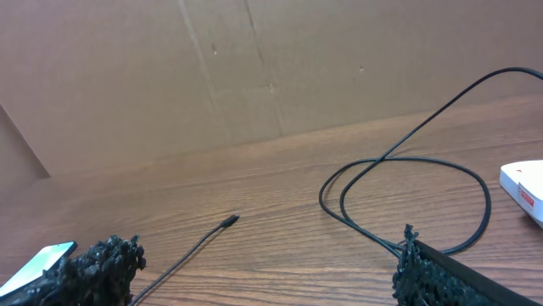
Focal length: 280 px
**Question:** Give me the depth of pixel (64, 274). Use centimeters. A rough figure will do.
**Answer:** 6 cm

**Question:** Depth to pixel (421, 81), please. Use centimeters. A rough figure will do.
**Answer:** 54 cm

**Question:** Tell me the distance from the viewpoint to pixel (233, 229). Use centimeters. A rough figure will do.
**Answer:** 40 cm

